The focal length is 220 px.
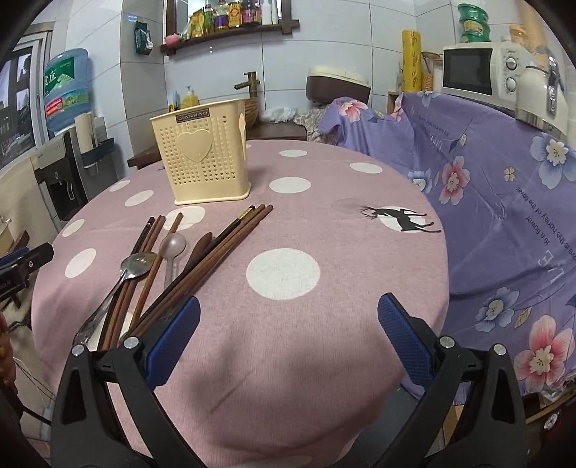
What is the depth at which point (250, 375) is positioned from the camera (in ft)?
0.424

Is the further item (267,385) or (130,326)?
(130,326)

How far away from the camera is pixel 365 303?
17.5 cm

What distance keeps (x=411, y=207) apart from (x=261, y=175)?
0.279 meters

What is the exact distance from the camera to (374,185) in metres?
0.366

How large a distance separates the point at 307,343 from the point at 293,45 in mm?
1273

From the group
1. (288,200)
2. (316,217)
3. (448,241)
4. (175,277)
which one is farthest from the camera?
(448,241)

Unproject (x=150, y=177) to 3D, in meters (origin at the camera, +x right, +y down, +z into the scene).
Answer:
(-0.368, -0.147, 0.494)

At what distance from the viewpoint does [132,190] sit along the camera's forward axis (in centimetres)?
43.1

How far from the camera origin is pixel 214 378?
12.5 centimetres

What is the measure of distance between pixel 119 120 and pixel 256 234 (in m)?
1.009

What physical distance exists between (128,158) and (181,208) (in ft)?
2.739

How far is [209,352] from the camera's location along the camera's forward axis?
0.143 m

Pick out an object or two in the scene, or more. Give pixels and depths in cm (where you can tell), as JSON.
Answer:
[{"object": "pale spoon", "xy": [172, 248], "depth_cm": 23.0}, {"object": "metal spoon", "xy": [137, 263], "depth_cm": 21.0}, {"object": "cream perforated utensil holder", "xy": [203, 160], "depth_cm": 30.0}, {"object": "microwave", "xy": [475, 70]}, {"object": "purple floral cloth", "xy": [504, 187]}, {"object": "round pink dotted table", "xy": [324, 230], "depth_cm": 26.3}]

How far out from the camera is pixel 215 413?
4.06 inches

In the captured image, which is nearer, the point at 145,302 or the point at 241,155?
the point at 145,302

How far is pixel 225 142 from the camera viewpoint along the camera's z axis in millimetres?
285

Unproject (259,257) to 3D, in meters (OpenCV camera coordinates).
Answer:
(-0.031, 0.026, 0.230)
